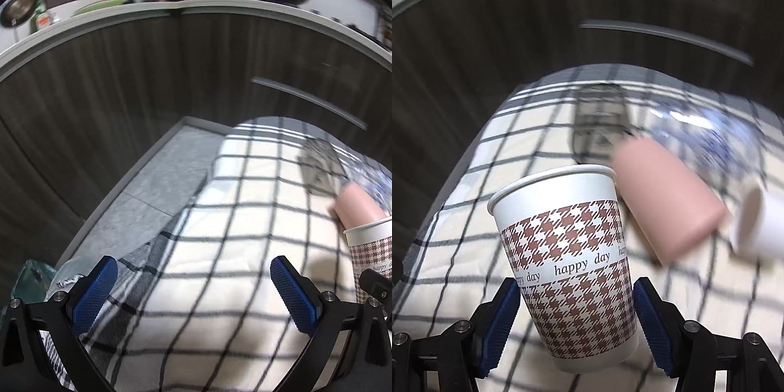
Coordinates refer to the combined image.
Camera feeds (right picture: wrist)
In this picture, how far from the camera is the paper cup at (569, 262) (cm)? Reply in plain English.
Looking through the camera, the paper cup at (569, 262) is about 9.0 centimeters away.
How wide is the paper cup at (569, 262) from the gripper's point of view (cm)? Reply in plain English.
To grasp the paper cup at (569, 262), the gripper must open about 5.2 centimeters.
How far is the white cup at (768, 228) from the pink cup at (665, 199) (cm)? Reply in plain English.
As the crow flies, the white cup at (768, 228) to the pink cup at (665, 199) is 9.8 centimeters.
